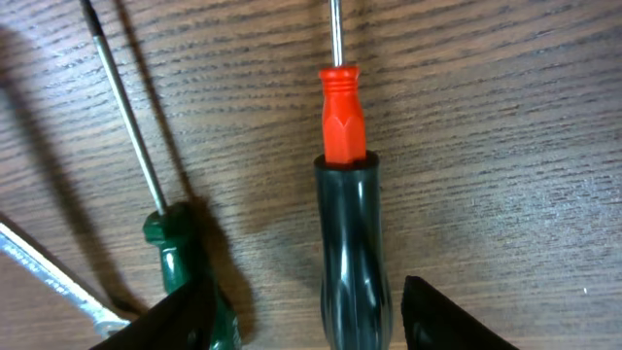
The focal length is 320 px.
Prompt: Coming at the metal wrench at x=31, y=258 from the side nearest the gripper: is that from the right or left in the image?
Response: right

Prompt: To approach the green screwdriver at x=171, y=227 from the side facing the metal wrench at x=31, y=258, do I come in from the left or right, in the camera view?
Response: left

